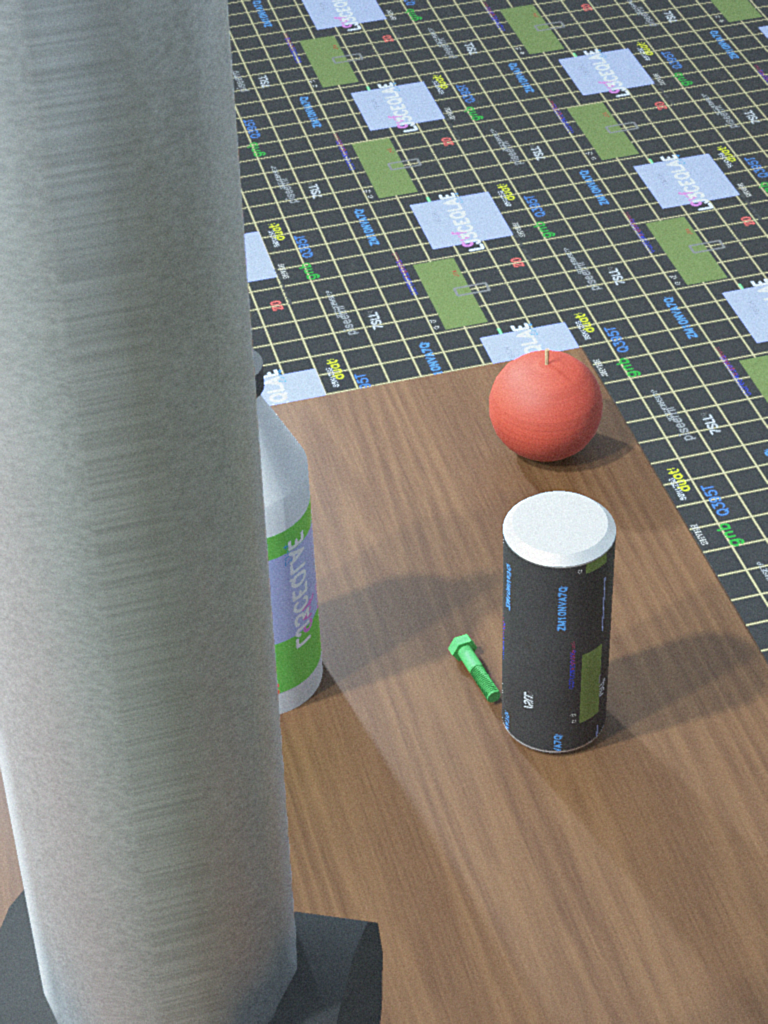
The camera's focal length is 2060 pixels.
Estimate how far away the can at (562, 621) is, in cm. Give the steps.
Actual size ≈ 5.2 cm
Edge pixels: (502, 621), (610, 622)
Size in the image = √((610 − 502)² + (622 − 621)²) = 108 px
Distance from the camera = focal length × actual size / size in the image = 2060 × 5.2 / 108 = 99.2 cm
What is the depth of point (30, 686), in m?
0.534
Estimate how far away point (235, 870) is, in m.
0.584
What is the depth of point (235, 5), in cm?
324.5
